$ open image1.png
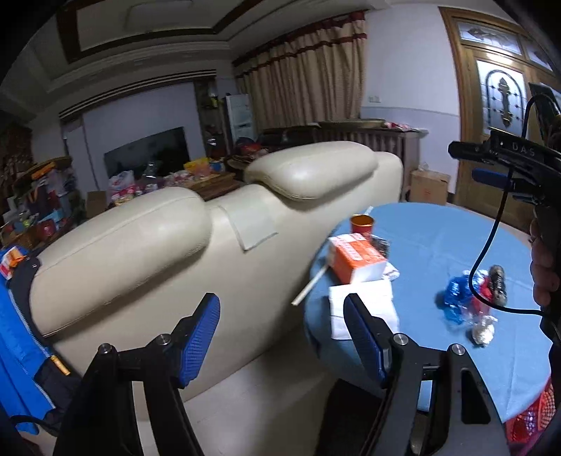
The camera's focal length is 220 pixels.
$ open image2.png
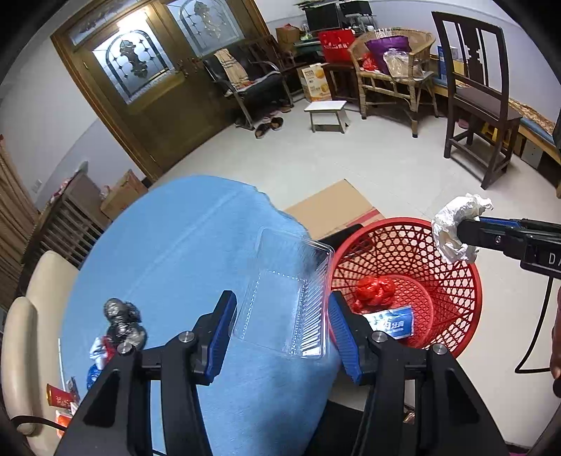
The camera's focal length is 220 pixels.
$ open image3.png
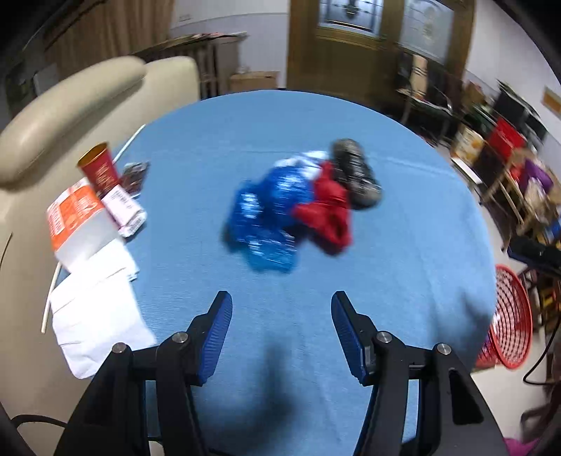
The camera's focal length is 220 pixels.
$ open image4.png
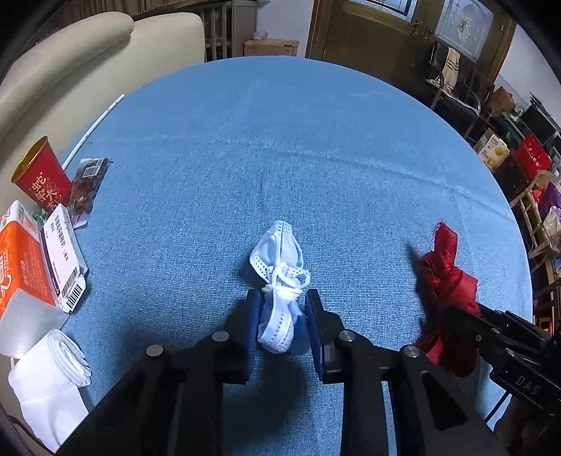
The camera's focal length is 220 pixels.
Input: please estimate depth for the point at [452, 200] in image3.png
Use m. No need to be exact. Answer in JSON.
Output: {"answer_m": 0.3}
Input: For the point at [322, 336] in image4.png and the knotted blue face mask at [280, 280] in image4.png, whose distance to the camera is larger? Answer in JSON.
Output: {"answer": "knotted blue face mask at [280, 280] in image4.png"}
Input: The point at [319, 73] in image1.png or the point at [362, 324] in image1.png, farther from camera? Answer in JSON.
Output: {"answer": "point at [319, 73] in image1.png"}
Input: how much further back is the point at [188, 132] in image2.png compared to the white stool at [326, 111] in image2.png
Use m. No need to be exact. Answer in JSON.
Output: {"answer_m": 0.8}
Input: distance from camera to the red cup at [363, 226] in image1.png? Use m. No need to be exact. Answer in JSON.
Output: {"answer_m": 0.5}
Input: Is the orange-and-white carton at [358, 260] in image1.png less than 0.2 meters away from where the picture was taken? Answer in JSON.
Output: {"answer": false}
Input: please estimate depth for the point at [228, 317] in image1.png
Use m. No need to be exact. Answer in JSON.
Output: {"answer_m": 0.5}
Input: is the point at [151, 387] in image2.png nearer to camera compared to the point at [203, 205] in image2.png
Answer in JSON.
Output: {"answer": true}
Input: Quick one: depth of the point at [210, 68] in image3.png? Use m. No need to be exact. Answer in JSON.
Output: {"answer_m": 1.4}
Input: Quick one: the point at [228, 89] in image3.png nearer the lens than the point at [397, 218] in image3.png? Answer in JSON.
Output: {"answer": false}
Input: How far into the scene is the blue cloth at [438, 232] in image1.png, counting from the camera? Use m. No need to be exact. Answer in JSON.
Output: {"answer_m": 0.6}
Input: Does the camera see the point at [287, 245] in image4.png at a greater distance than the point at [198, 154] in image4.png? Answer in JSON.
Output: {"answer": false}
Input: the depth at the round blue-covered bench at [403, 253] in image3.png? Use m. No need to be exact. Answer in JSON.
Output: {"answer_m": 0.2}
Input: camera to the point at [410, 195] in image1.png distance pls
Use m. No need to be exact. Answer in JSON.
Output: {"answer_m": 2.1}
